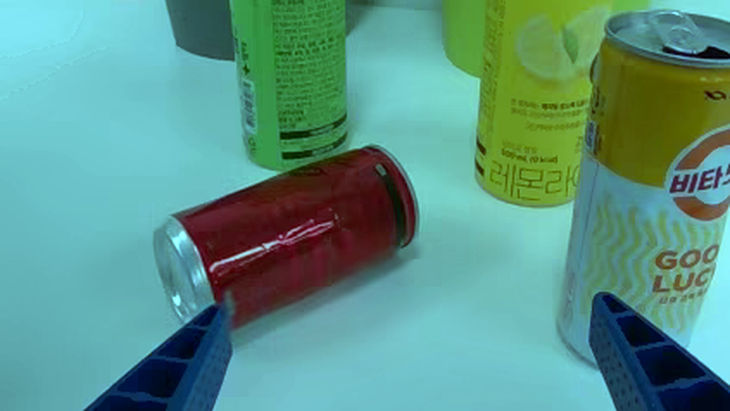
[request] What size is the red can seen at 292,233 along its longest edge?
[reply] 110mm
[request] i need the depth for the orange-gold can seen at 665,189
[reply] 221mm
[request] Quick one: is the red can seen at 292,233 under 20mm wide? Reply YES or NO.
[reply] NO
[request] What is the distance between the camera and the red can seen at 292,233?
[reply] 271mm
